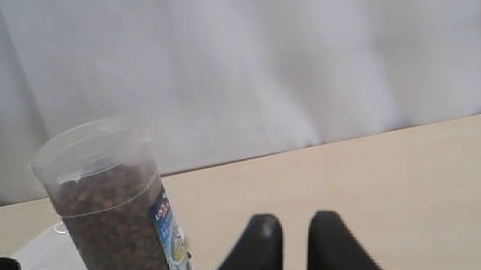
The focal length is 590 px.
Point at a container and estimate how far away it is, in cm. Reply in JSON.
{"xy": [98, 174], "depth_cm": 40.0}
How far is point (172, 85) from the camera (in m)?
0.71
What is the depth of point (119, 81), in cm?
72.0
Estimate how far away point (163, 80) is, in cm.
71.4
